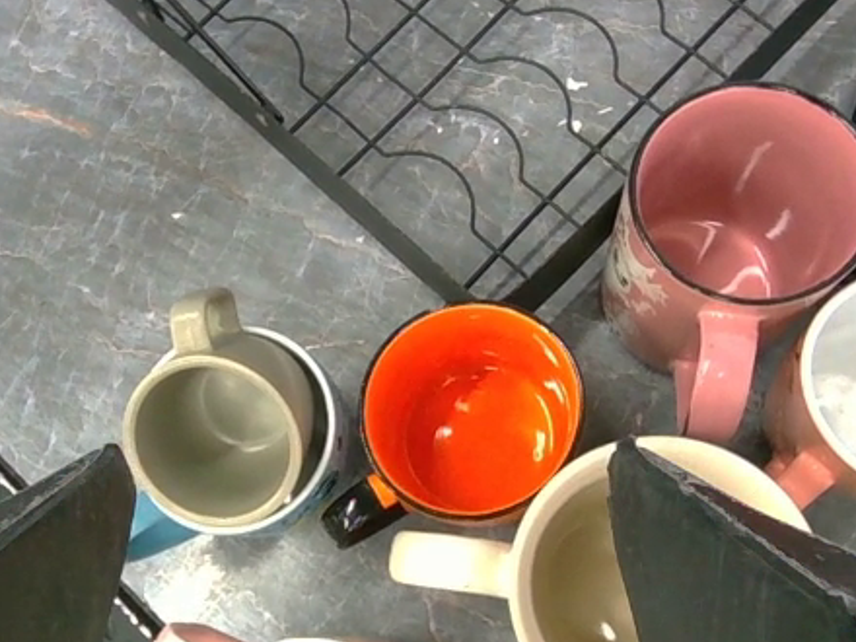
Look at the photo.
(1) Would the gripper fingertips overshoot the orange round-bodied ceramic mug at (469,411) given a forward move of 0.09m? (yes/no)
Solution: no
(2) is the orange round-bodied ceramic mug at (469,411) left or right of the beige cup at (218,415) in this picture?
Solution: right
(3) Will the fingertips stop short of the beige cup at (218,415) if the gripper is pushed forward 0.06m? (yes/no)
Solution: yes
